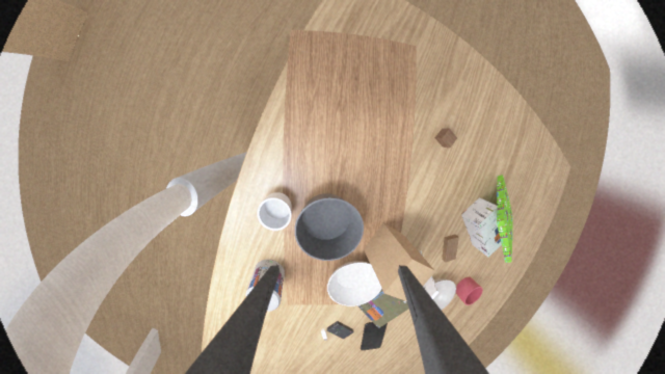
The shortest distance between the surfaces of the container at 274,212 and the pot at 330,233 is 1.3 cm.
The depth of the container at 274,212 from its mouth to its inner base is 4.9 cm.
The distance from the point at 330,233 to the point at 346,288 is 16.8 cm.
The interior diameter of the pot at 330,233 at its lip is 12.7 cm.
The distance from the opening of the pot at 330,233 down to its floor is 6.8 cm.
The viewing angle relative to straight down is 15°.
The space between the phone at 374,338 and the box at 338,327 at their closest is 3.3 cm.
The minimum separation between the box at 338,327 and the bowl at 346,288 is 11.0 cm.
